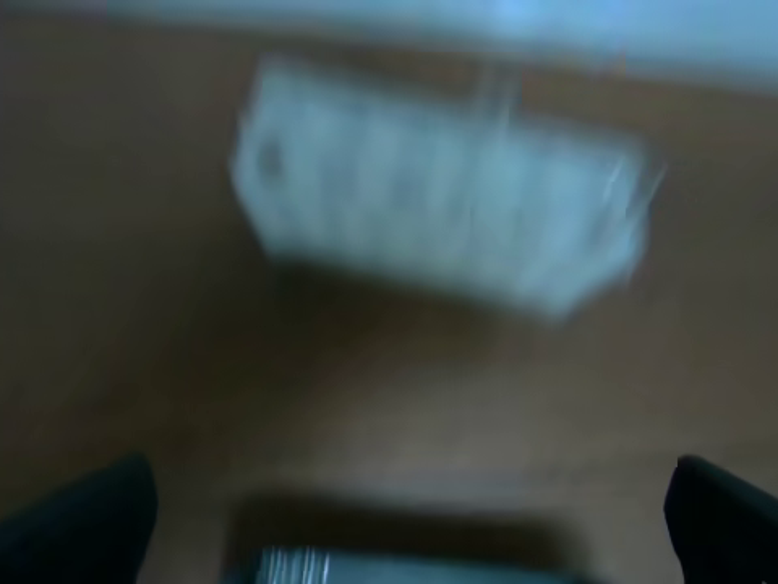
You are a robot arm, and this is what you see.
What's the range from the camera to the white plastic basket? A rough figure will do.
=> 24 centimeters
